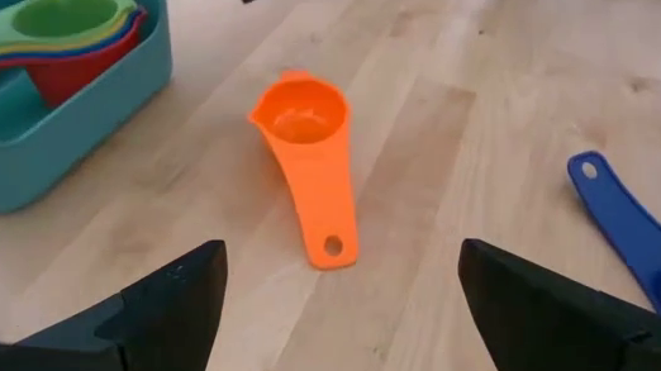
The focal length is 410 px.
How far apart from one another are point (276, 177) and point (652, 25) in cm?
39.2

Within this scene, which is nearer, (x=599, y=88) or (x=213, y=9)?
(x=599, y=88)

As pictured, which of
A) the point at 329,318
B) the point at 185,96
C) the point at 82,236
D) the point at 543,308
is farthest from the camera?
the point at 185,96

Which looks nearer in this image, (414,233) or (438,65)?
(414,233)

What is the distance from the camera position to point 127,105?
0.926ft

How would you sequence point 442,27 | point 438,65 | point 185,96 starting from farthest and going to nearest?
point 442,27 → point 438,65 → point 185,96

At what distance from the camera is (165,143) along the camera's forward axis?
282mm

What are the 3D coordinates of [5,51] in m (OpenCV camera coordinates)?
(-0.199, -0.082, 0.239)

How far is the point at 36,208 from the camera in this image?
0.241 metres

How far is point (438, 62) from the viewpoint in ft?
1.166

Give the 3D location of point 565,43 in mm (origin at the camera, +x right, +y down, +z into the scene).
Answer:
(210, -127, 381)

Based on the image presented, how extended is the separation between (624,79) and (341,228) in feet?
0.931

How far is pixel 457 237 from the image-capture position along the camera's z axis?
0.242m

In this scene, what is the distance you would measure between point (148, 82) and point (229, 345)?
201 mm

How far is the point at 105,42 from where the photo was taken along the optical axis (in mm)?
256

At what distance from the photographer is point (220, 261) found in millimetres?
101

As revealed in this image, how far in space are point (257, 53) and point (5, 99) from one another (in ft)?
0.653

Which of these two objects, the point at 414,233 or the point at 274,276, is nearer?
the point at 274,276

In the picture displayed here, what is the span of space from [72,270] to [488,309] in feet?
0.709

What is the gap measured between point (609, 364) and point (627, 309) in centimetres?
1.3

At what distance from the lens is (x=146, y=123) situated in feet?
0.966

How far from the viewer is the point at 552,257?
0.236m

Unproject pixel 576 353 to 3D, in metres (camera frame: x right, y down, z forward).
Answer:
(0.040, 0.028, 0.068)
